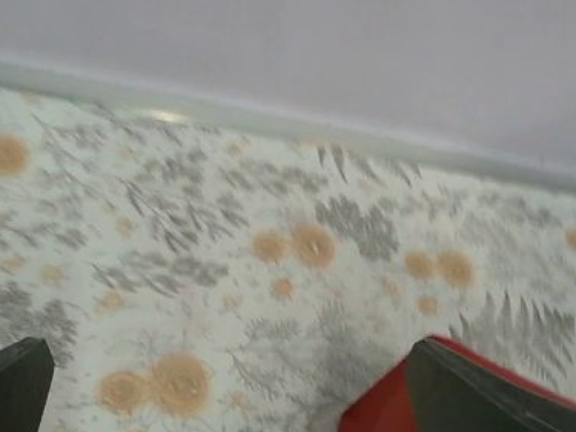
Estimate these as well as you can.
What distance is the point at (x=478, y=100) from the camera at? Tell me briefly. Around 601 mm.
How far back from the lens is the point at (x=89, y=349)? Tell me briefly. Looks like 396 mm.
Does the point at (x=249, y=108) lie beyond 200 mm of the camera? Yep.
